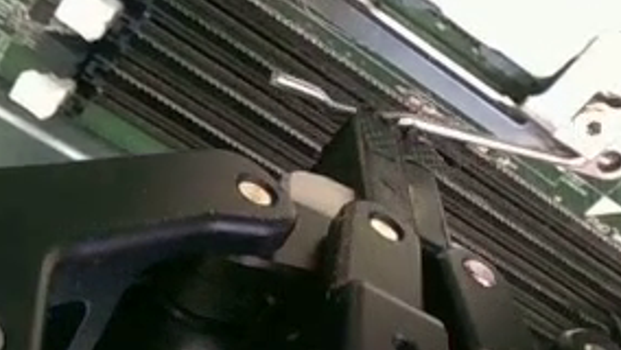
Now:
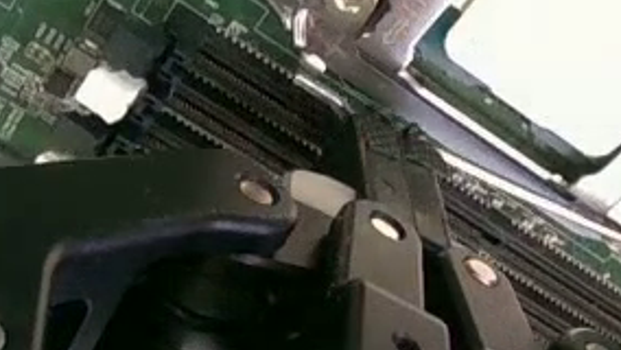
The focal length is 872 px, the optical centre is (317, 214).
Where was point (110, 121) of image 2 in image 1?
[89, 39]
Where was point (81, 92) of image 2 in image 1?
[61, 10]
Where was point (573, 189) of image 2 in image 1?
[522, 110]
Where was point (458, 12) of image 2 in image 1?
out of view
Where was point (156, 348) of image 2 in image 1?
on the gripper
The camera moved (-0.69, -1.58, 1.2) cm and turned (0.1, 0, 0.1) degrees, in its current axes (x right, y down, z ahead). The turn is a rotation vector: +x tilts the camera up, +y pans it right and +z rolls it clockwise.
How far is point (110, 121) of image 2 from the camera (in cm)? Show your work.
Same point in image 1: (89, 39)
Lens distortion: small
Without the rotation = (89, 39) rotated by (-0.1, 0, -0.1) degrees = (89, 41)
Disparity in y = 41 - 121 = -80 px
Pixels from centre = 41 - 214 = -173 px
Depth = (focal length * move down - pixels from centre * move ahead) / disparity = (872 * (-1.58) - (-173) * 1.2) / (-80) = (-1377.76 - (-207.6)) / (-80) = -1170.16 / (-80) = 14.6 cm
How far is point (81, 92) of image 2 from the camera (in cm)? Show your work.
Same point in image 1: (61, 10)
Lens distortion: small
Without the rotation = (61, 10) rotated by (-0.1, 0, -0.1) degrees = (61, 12)
Disparity in y = 12 - 92 = -80 px
Pixels from centre = 12 - 214 = -202 px
Depth = (focal length * move down - pixels from centre * move ahead) / disparity = (872 * (-1.58) - (-202) * 1.2) / (-80) = (-1377.76 - (-242.4)) / (-80) = -1135.36 / (-80) = 14.2 cm
